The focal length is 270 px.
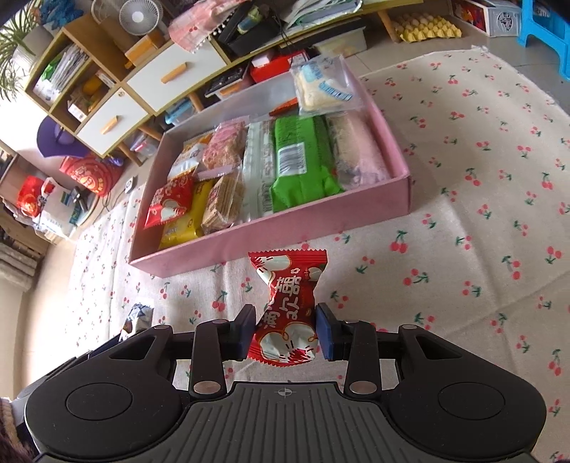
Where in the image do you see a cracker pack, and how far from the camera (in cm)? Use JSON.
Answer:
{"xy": [223, 203], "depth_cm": 20.1}

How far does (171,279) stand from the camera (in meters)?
0.25

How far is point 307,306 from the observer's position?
131mm

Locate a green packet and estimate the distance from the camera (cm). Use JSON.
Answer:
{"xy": [299, 160], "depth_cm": 18.5}

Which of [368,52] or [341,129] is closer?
[341,129]

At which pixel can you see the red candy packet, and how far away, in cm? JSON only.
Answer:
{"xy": [287, 303], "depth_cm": 13.1}

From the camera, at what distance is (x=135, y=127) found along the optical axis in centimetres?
94.5

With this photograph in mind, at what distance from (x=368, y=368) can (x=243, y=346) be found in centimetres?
4.9

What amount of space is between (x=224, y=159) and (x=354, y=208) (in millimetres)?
139

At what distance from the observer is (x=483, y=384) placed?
4.8 centimetres

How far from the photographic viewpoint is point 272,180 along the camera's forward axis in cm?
21.3

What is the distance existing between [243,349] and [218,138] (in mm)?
231

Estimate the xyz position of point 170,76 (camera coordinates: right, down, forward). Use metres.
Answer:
(-0.431, -0.631, 0.774)

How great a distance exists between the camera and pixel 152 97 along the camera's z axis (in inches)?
33.22

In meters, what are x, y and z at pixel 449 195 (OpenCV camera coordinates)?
(0.125, -0.038, 0.173)

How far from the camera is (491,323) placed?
0.13m

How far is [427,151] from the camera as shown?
19.6 cm

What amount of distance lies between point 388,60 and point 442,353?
40.61 inches

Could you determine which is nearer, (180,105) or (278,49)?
(278,49)

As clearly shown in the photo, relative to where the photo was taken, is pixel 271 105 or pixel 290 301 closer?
pixel 290 301
